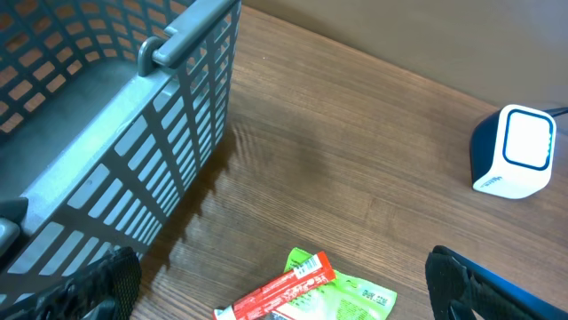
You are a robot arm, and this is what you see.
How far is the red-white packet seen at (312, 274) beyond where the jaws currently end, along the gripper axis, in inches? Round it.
7
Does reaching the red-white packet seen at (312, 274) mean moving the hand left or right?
right
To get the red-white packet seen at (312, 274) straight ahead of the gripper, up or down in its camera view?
down
